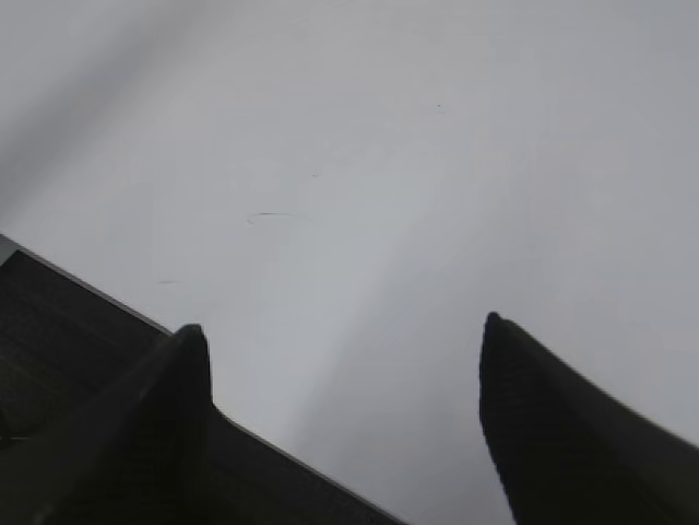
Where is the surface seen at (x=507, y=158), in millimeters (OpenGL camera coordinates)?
(115, 63, -397)

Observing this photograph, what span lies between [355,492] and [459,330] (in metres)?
0.110

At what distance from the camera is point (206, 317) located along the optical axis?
1.043 feet

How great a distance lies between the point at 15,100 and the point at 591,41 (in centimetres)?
45.8

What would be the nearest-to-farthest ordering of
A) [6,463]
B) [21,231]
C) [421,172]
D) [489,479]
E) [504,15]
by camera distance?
[6,463] → [489,479] → [21,231] → [421,172] → [504,15]

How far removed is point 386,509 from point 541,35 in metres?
0.395

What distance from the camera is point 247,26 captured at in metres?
0.437

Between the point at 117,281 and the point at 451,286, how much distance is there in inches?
8.09

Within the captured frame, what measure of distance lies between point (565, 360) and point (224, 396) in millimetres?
202

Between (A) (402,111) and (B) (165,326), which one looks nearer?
(B) (165,326)

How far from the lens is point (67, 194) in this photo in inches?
13.72

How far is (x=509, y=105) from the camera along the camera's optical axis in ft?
1.388

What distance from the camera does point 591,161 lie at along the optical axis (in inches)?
15.86

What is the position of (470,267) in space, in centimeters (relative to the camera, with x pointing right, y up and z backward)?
(7.7, -1.6, -35.1)

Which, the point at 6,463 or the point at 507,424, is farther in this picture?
the point at 507,424

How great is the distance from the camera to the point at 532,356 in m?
0.099

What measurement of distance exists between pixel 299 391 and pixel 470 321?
0.113m

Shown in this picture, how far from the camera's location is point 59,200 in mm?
346

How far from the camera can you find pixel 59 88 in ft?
1.276

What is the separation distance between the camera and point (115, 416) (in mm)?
81

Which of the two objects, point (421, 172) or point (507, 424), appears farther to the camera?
point (421, 172)

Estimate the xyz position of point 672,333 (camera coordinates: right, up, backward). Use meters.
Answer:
(0.202, -0.057, -0.341)

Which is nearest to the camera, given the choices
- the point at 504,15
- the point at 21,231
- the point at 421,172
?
the point at 21,231
